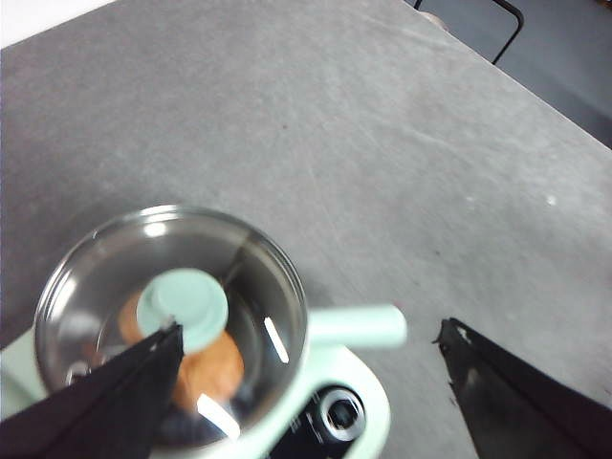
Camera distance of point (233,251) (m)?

0.304 meters from the camera.

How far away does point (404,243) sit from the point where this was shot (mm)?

It's 506 millimeters away.

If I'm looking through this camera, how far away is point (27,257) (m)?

I'd say 0.395 meters.

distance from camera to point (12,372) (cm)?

The camera is 30.8 centimeters from point (12,372).

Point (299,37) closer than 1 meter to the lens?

Yes

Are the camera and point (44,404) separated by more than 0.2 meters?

No

